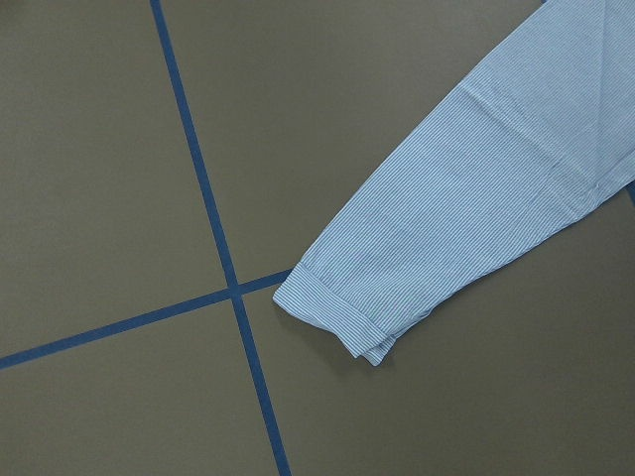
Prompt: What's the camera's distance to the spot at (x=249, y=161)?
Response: 46.1 cm

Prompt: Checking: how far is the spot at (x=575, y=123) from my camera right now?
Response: 46.7 cm

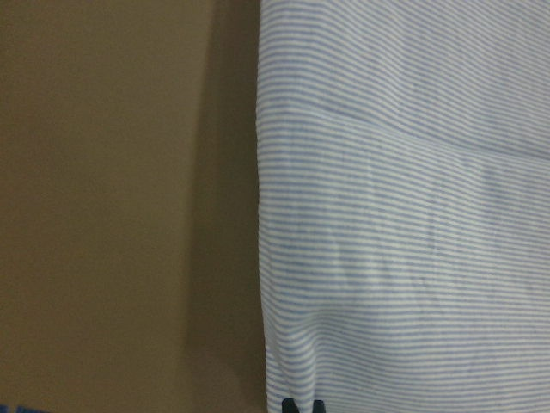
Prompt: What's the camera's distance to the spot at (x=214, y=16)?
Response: 15.6 cm

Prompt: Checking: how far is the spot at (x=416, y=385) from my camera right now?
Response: 15.5 cm

